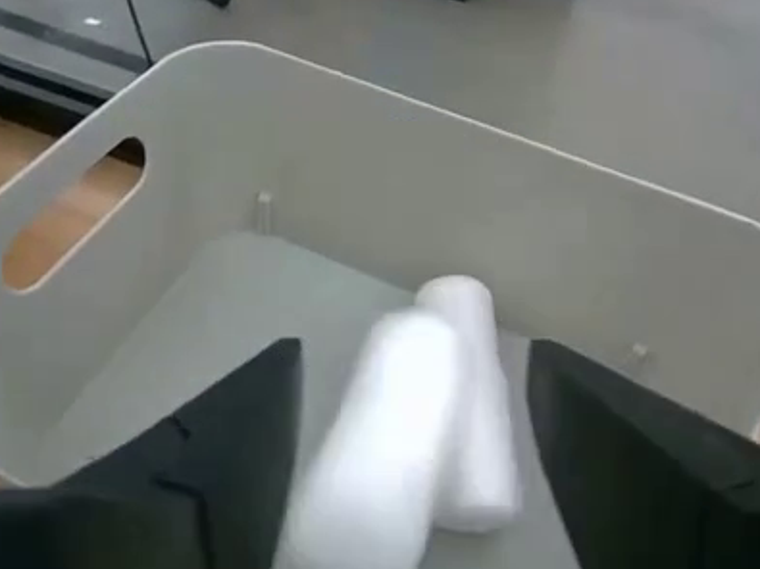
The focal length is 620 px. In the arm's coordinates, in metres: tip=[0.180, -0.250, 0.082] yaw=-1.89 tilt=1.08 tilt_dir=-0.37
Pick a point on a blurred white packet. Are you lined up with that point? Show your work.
Blurred white packet: at (376, 423)
Where the gripper would land, going straight down: (385, 483)
Gap right in the picture ≈ -0.002 m
Gap up in the picture ≈ 0.017 m
Picture right, in the arm's axes = (cos(yaw), sin(yaw)) = (cos(-1.89), sin(-1.89)) = (-0.314, -0.949)
Picture up, in the arm's axes = (-sin(yaw), cos(yaw)) = (0.949, -0.314)
Move = gap right × picture right + gap up × picture up = -0.002 × (-0.314, -0.949) + 0.017 × (0.949, -0.314) = (0.017, -0.003) m
New position = tip + move = (0.180, -0.250) + (0.017, -0.003) = (0.197, -0.253) m
Length of the move = √(0.017² + (-0.003)²) = 0.017 m
Lined up (within 0.02 m)? 0.017 < 0.02, so yes
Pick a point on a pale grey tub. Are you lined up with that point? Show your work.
Pale grey tub: at (331, 156)
Where the gripper would land, going straight down: (385, 483)
Gap right in the picture ≈ -0.018 m
Gap up in the picture ≈ 0.114 m
Picture right, in the arm's axes = (cos(yaw), sin(yaw)) = (cos(-1.89), sin(-1.89)) = (-0.314, -0.949)
Picture up, in the arm's axes = (-sin(yaw), cos(yaw)) = (0.949, -0.314)
Move = gap right × picture right + gap up × picture up = -0.018 × (-0.314, -0.949) + 0.114 × (0.949, -0.314) = (0.114, -0.019) m
New position = tip + move = (0.180, -0.250) + (0.114, -0.019) = (0.294, -0.269) m
Length of the move = √(0.114² + (-0.019)²) = 0.116 m
Lined up (within 0.02 m)? 0.116 ≥ 0.02, so no
